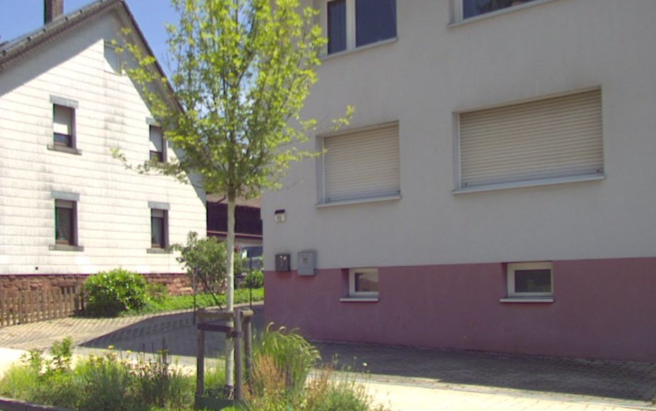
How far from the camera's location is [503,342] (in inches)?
455

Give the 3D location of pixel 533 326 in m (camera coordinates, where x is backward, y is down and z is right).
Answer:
(-11.35, 1.81, 3.07)

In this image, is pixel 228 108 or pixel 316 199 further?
pixel 316 199

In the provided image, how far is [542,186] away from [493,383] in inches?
141

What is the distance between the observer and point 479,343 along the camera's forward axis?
11737 millimetres

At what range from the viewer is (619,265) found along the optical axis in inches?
426

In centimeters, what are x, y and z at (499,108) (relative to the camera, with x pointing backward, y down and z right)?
(-1216, -149, 268)

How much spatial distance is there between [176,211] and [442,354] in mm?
16099

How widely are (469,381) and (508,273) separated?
3.02 metres

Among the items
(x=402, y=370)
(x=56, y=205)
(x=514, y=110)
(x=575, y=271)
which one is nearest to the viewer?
(x=402, y=370)

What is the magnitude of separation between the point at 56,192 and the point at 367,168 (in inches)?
473

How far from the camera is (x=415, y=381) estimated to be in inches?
362

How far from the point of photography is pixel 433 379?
31.3 ft

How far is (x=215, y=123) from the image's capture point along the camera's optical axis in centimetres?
649

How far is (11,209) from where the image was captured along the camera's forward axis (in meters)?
19.7

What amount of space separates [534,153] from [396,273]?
2.88 metres

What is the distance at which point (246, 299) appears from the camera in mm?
21655

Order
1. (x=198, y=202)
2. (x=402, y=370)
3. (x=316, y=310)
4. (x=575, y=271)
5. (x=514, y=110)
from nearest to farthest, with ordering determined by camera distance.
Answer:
(x=402, y=370)
(x=575, y=271)
(x=514, y=110)
(x=316, y=310)
(x=198, y=202)

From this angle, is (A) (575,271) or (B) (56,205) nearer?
(A) (575,271)

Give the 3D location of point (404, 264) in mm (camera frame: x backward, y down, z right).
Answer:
(-12512, 1000, 1281)

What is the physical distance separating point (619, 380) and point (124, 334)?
9657 mm

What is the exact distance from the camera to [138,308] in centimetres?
1786
